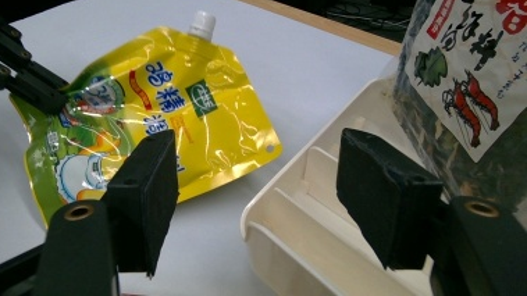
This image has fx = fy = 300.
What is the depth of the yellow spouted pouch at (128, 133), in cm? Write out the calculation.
Actual size ≈ 19.6 cm
Edges: (31, 180), (248, 78)
Size in pixels = √((248 − 31)² + (180 − 78)²) = 240 px
Distance from the camera = focal length × actual size / size in pixels = 300 × 19.6 / 240 = 24.5 cm
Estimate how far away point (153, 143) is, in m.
0.090
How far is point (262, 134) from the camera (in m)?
0.248
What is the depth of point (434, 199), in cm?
6.8
